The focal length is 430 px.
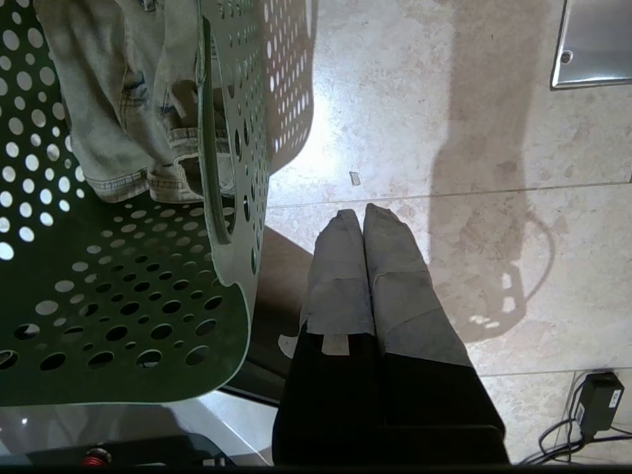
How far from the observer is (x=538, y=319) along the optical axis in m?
0.652

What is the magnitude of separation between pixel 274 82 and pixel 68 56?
21.3cm

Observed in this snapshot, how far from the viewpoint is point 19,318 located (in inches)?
14.70

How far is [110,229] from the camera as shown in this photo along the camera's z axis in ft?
1.634

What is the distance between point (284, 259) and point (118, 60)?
0.318 metres

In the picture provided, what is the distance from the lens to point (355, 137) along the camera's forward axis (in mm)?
527

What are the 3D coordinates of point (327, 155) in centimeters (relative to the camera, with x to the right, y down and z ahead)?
(1.5, -10.3, 54.0)

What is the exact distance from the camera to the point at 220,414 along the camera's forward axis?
40.4 cm

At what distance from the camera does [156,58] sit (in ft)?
1.370

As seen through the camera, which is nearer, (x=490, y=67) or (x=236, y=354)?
(x=236, y=354)

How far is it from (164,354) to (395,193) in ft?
1.152

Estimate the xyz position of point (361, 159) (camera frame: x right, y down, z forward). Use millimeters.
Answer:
(58, -98, 541)

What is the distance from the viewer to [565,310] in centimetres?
64.1

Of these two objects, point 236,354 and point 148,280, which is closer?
point 236,354

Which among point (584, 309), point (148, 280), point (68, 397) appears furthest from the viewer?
point (584, 309)

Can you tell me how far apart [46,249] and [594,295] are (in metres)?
0.722

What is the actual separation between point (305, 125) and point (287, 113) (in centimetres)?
2.6

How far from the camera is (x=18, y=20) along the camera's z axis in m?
0.415

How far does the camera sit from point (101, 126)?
0.467 meters

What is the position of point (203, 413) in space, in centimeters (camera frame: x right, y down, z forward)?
(-10.6, 16.7, 40.3)

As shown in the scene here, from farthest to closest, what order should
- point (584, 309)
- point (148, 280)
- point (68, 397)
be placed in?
point (584, 309) → point (148, 280) → point (68, 397)

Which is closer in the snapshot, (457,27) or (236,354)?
(236,354)

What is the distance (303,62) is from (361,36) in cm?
7.0
